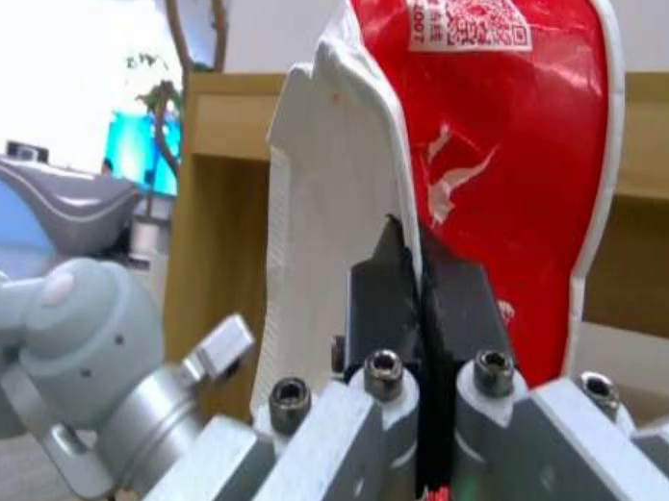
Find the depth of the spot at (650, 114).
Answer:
417 millimetres or so.
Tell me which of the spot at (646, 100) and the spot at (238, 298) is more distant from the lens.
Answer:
The more distant is the spot at (238, 298).
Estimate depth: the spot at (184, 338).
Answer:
Roughly 783 millimetres.
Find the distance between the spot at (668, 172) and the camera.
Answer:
411 millimetres.
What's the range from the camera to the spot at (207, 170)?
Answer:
I'd say 792 millimetres.
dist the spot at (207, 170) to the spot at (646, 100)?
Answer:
They're about 626 millimetres apart.
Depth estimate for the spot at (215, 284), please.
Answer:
Approximately 827 millimetres.
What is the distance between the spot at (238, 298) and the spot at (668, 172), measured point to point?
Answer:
That's roughly 685 millimetres.
